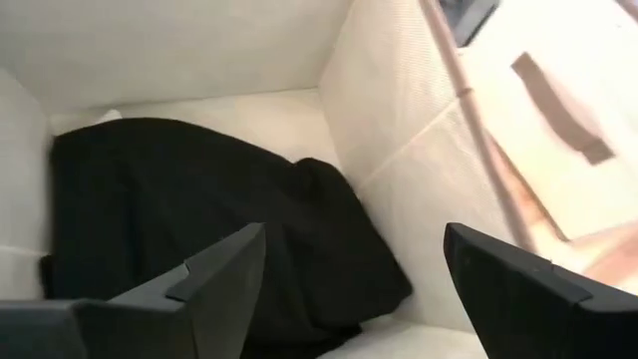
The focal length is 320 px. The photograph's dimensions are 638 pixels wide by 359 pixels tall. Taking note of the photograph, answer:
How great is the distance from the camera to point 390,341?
25.9 centimetres

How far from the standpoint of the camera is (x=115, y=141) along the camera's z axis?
0.29 metres

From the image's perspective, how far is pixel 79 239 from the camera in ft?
0.87

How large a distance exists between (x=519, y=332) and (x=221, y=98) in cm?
35.5

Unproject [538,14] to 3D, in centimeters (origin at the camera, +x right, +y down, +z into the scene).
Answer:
(23.8, -18.5, 35.1)

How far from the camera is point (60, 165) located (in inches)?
11.21

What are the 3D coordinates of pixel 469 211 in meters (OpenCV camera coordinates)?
(0.092, 0.018, 0.201)

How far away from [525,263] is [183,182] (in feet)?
0.88

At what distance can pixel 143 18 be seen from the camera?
0.782 ft

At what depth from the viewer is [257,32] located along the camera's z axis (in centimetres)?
28.9

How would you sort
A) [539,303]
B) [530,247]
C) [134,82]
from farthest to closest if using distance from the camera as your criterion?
1. [134,82]
2. [530,247]
3. [539,303]

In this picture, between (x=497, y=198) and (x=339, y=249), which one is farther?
(x=339, y=249)

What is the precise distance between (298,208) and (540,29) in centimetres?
33.2

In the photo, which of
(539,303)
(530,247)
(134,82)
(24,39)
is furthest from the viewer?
(134,82)

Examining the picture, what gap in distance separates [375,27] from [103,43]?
8.51 inches

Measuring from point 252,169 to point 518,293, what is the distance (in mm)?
255

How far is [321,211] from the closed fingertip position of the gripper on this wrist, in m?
0.19

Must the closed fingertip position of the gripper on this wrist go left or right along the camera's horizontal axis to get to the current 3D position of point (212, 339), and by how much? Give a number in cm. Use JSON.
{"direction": "left", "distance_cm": 3.4}

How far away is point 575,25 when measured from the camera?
1.065 feet

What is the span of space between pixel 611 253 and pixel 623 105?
221mm

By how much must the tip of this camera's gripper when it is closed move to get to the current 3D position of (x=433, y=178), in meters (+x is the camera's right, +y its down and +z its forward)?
(0.068, -0.023, 0.119)

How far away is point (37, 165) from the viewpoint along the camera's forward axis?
27.4cm

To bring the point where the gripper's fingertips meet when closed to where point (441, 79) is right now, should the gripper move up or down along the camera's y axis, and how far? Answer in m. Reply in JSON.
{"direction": "up", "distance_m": 0.086}

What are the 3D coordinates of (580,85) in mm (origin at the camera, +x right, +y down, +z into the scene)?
(274, -103, 338)

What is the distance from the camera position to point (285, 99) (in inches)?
15.00

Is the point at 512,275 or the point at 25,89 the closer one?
the point at 512,275

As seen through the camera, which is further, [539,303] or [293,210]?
[293,210]
